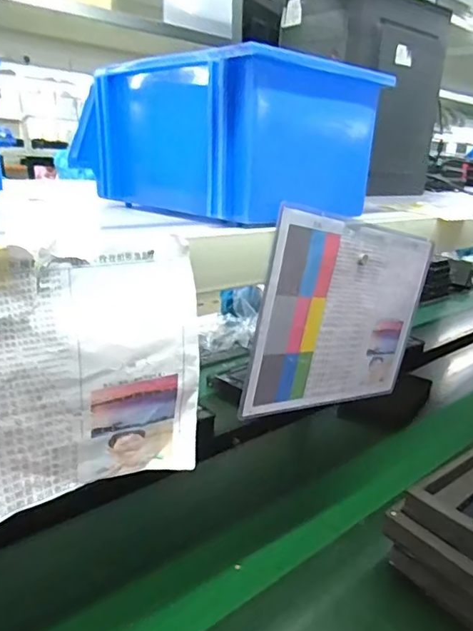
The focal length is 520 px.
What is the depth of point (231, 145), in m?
0.520
